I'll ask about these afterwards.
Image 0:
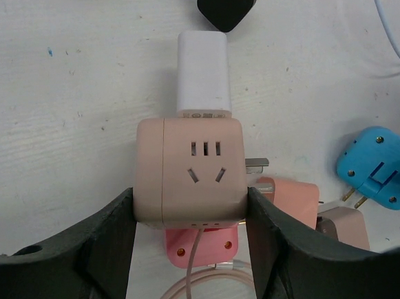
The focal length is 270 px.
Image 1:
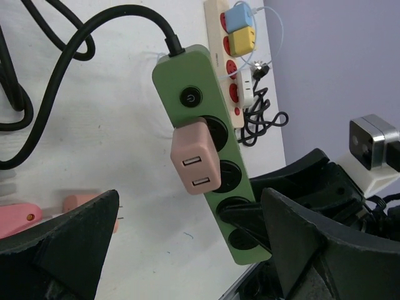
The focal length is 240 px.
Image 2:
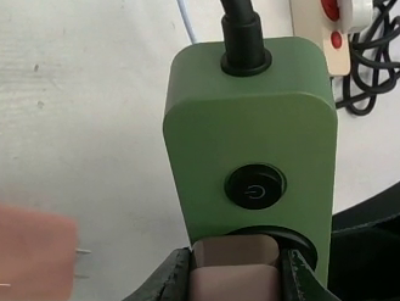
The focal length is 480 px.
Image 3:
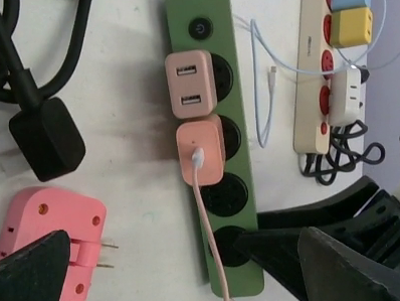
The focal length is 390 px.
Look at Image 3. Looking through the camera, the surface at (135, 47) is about 0.28 m away.
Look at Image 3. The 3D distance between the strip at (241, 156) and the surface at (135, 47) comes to 0.11 m.
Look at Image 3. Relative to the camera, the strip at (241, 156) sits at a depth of 0.30 m.
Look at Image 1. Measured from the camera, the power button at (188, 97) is 0.18 m away.
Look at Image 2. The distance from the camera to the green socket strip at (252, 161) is 0.13 m.
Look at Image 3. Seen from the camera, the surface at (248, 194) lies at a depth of 0.31 m.
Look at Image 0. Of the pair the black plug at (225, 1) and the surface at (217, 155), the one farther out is the black plug at (225, 1).
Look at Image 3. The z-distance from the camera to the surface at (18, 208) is 0.20 m.
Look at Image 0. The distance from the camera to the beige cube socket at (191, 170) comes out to 0.13 m.
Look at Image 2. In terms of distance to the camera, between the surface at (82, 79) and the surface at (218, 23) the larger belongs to the surface at (218, 23).
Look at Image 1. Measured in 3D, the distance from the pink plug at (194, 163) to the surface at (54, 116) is 0.17 m.
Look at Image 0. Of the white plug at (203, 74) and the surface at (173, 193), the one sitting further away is the white plug at (203, 74).
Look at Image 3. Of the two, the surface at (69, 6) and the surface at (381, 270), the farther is the surface at (69, 6).
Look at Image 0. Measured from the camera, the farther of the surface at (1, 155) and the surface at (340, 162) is the surface at (340, 162).
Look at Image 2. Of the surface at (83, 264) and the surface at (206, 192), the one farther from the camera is the surface at (83, 264).
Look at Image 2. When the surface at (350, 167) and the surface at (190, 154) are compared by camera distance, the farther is the surface at (350, 167).
